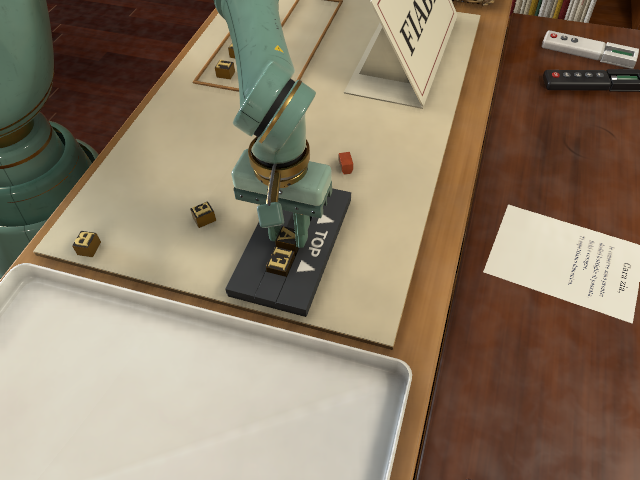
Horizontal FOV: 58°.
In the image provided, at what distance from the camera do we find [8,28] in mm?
924

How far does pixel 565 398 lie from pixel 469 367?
123mm

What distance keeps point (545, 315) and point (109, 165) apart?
2.290ft

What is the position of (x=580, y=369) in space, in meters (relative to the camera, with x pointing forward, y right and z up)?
(0.759, 0.342, -0.170)

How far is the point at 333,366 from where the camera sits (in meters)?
0.700

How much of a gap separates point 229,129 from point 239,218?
0.200 m

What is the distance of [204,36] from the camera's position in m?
1.145

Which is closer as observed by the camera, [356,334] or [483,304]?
[356,334]

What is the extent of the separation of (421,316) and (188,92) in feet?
1.936

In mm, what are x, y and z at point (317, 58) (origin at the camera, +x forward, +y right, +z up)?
(1089, -5, 342)

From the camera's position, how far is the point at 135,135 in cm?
96.5

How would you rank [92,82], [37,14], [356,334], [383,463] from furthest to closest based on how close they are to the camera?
[92,82] → [37,14] → [356,334] → [383,463]

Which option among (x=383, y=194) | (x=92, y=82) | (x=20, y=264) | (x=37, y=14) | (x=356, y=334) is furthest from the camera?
(x=92, y=82)

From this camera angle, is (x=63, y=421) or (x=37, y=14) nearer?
(x=63, y=421)

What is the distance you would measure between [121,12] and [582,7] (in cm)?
206.6

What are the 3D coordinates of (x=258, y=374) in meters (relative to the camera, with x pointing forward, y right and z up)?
(0.696, -0.074, -0.162)

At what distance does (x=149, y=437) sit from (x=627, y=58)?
43.65 inches

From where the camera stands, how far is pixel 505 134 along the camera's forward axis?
3.436 feet

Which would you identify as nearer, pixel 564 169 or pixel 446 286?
pixel 446 286

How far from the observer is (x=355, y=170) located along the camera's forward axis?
35.47 inches

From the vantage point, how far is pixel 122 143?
3.129 ft

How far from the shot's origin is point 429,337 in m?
0.727

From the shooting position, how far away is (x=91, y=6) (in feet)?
9.258
